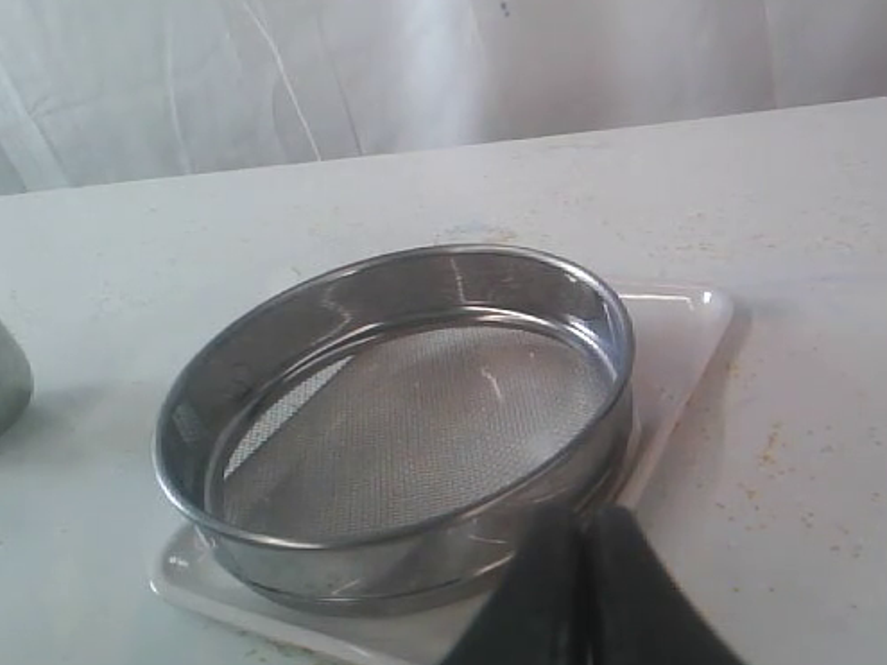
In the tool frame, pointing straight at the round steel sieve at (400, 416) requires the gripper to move down.
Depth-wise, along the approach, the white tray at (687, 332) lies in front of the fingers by 32.7 centimetres.
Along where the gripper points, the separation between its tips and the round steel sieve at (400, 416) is 29.7 centimetres.
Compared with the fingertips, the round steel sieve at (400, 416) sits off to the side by 8.1 centimetres to the left.
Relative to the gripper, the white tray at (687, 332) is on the right.
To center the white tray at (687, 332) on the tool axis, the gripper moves 6.4 centimetres to the right and 8.2 centimetres down.
